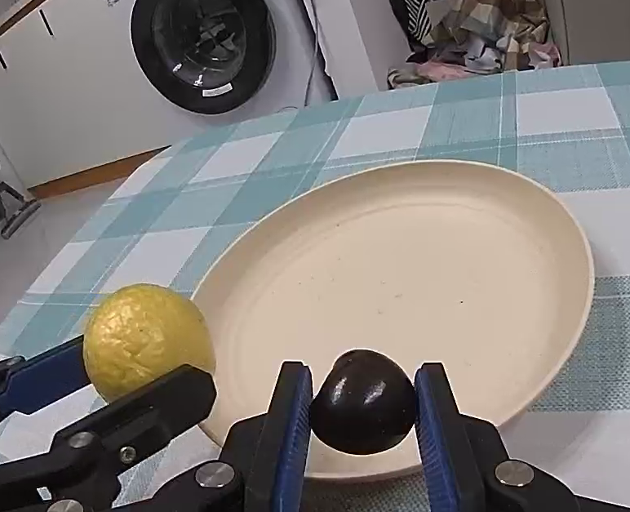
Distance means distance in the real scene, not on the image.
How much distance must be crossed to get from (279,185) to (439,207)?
0.461 ft

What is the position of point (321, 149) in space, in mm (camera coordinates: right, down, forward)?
(5, -83, 384)

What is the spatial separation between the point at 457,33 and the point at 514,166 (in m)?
1.30

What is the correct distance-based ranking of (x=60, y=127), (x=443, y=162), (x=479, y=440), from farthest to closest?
1. (x=60, y=127)
2. (x=443, y=162)
3. (x=479, y=440)

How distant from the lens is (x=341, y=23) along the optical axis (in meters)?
1.19

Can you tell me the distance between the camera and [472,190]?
0.24 meters

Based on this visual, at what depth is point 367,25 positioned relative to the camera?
125.0 cm

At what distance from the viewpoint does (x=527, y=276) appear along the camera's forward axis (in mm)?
199

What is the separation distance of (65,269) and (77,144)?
1586 mm

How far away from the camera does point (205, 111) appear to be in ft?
4.35

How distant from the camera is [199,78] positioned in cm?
132.7

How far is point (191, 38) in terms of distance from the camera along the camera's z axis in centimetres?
135.3

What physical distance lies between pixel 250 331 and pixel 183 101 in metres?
1.25

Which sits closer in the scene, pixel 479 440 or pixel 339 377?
pixel 479 440

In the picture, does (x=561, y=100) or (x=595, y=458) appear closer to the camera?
(x=595, y=458)

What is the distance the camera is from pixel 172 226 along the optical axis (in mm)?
370

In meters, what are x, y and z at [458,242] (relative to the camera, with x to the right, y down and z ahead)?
(0.068, -0.006, 0.232)

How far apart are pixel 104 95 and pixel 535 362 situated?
1.69m

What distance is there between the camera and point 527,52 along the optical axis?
3.855ft

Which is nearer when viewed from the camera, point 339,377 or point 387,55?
point 339,377

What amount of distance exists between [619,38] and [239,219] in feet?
3.30

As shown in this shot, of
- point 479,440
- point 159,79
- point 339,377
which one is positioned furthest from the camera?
point 159,79

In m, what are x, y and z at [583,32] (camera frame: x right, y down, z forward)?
(0.583, -0.499, 0.905)
